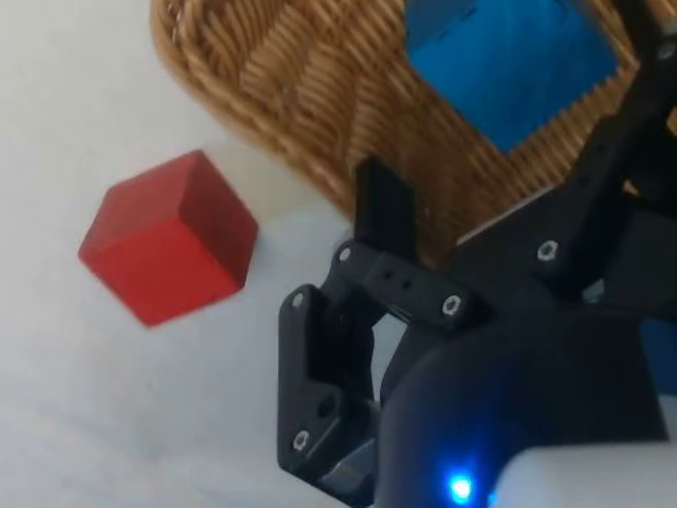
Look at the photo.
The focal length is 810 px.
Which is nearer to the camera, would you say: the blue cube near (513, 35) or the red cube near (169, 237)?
the blue cube
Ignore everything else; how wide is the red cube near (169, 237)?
6.6 cm
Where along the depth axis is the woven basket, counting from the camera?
29.3 cm
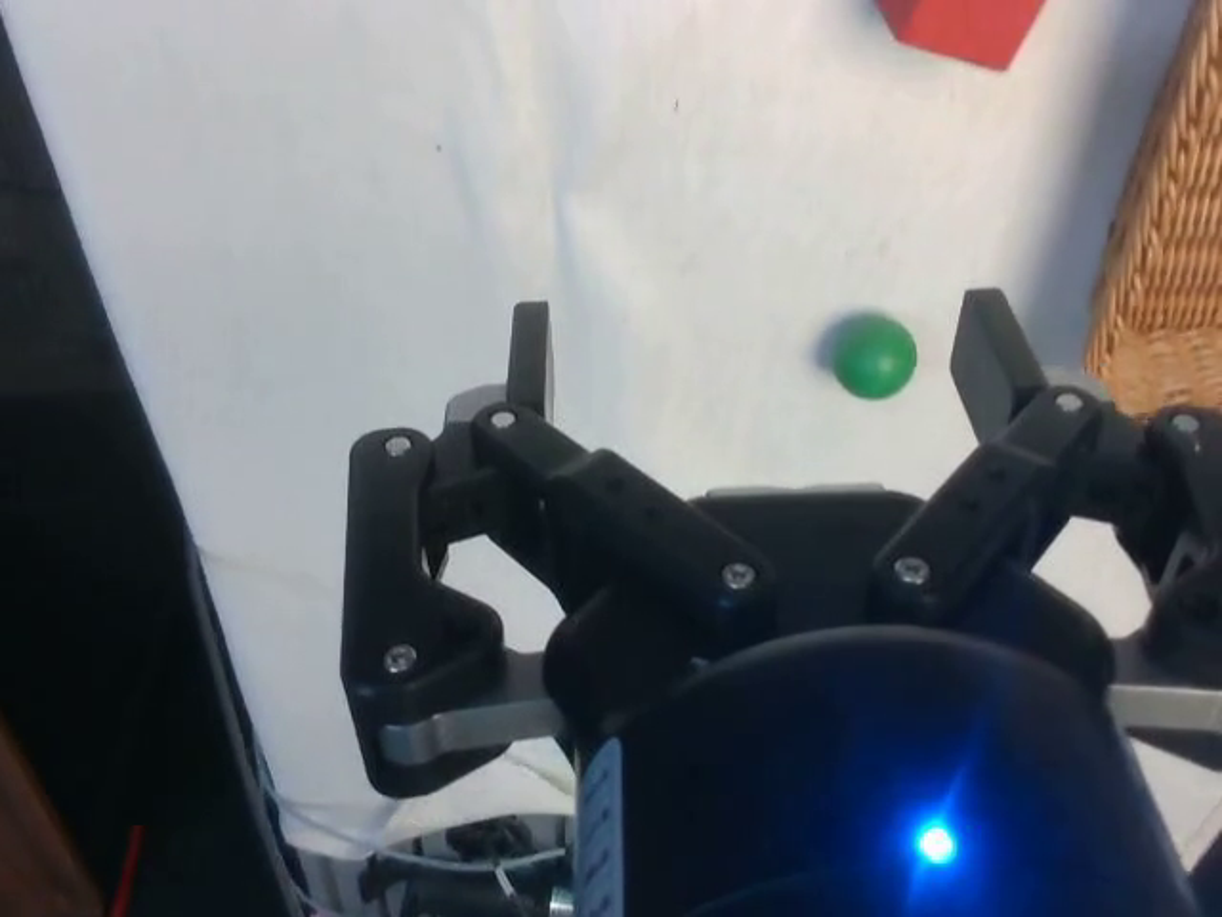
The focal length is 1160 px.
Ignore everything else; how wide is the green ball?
4.1 cm
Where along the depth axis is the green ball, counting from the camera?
59.4 cm
